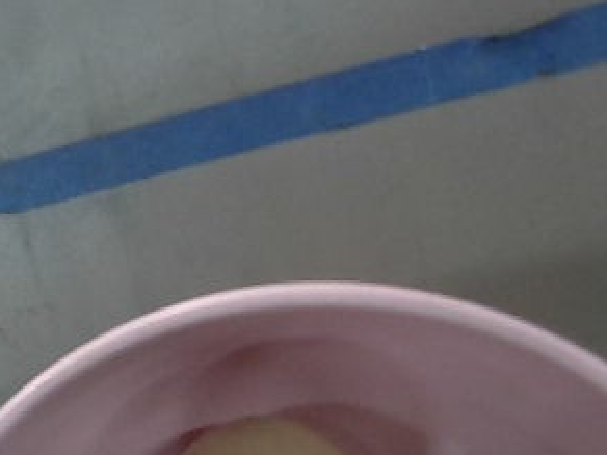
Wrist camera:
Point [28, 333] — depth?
roughly 188 mm
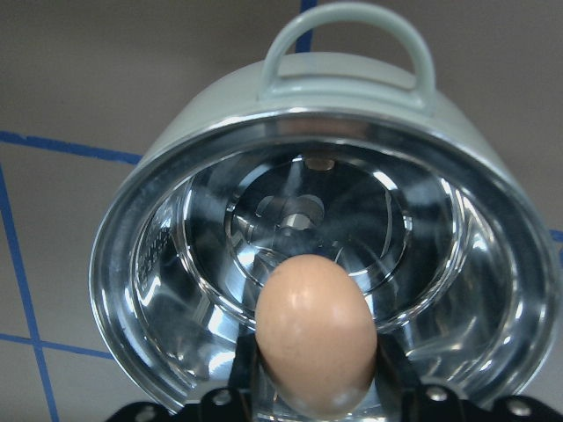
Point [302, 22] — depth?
roughly 159 mm
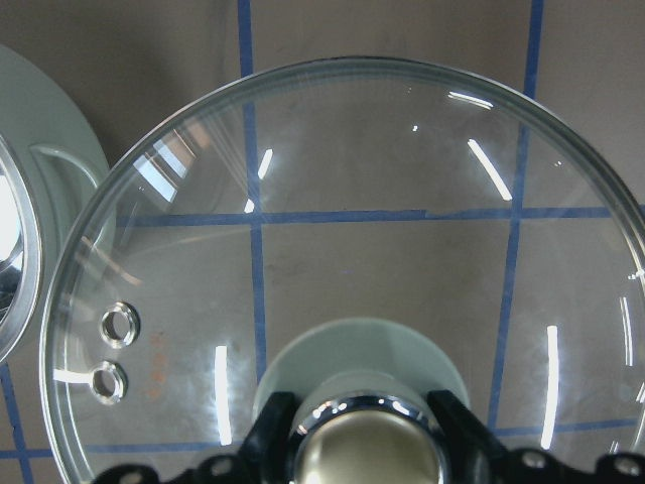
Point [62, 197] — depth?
roughly 287 mm
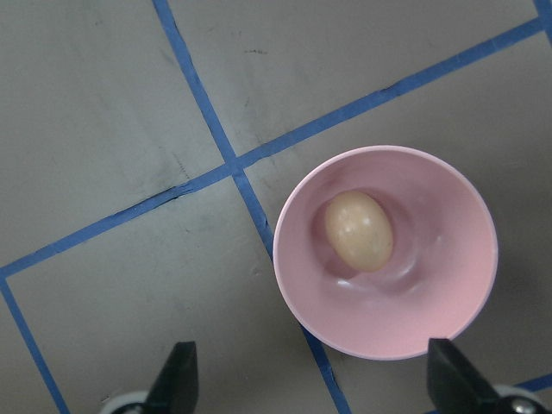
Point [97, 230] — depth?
roughly 332 mm
